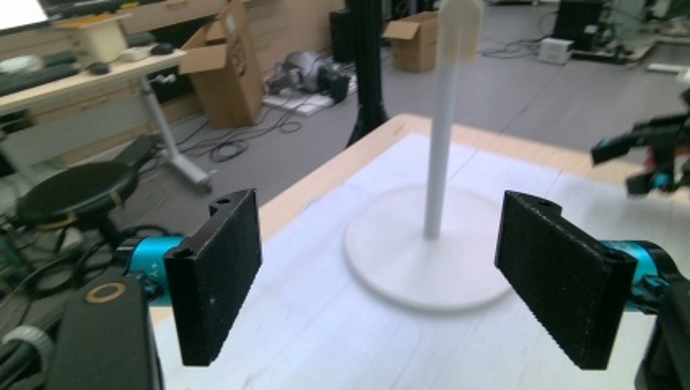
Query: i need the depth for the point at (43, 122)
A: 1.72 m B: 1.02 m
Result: A
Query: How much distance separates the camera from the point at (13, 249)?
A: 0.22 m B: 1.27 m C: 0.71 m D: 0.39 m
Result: B
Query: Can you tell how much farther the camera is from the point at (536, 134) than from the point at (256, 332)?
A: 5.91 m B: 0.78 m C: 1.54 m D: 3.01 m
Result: C
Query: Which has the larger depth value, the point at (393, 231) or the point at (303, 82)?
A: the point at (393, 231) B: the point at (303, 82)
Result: B
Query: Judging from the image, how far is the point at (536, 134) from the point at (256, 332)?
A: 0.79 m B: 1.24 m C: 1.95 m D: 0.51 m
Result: C
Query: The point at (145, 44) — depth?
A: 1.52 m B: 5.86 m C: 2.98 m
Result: A
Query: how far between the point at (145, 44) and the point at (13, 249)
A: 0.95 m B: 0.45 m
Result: A
